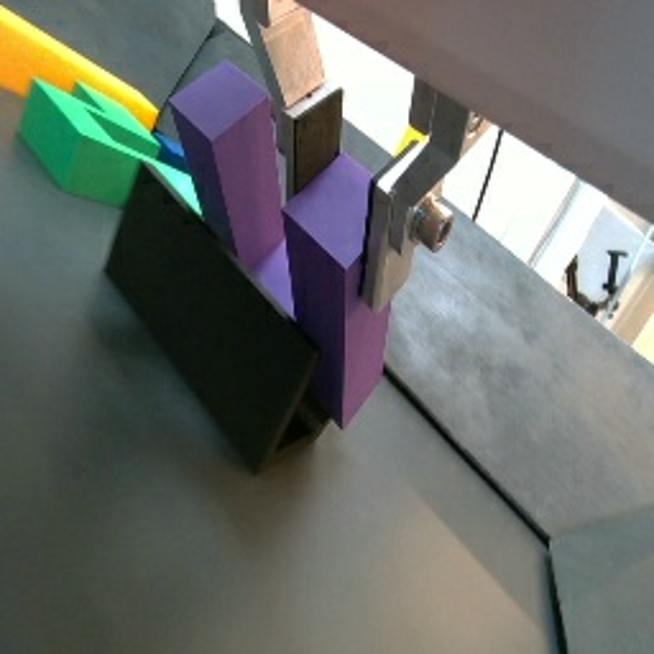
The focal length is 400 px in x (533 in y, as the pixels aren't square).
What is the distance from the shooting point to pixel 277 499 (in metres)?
0.165

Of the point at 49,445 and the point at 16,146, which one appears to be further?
the point at 16,146

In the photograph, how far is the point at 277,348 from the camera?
0.162 meters

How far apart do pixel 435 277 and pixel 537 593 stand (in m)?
0.242

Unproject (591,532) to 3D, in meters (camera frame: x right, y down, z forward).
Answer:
(0.210, 0.118, 0.306)

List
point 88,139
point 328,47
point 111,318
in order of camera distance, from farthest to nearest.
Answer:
point 328,47, point 88,139, point 111,318

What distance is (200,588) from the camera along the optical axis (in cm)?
11.7

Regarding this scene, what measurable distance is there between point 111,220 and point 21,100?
0.455 feet

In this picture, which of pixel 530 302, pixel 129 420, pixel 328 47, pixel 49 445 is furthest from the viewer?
pixel 328 47

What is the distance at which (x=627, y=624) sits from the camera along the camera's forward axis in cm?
21.6

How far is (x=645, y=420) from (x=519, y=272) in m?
0.152

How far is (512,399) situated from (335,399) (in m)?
0.258

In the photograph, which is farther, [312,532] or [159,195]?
[159,195]

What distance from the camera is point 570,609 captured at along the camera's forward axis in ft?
0.766

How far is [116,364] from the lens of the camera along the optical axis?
0.163 metres

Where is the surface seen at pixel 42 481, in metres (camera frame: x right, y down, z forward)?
(-0.077, 0.032, 0.110)

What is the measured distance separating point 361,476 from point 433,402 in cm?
16.9

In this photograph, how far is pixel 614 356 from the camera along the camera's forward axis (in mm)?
391

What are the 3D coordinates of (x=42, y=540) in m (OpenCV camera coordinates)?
(-0.070, 0.040, 0.100)

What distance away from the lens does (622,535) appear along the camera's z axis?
295 mm

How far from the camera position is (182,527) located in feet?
0.418

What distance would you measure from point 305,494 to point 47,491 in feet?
0.331

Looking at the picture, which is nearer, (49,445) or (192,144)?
(49,445)
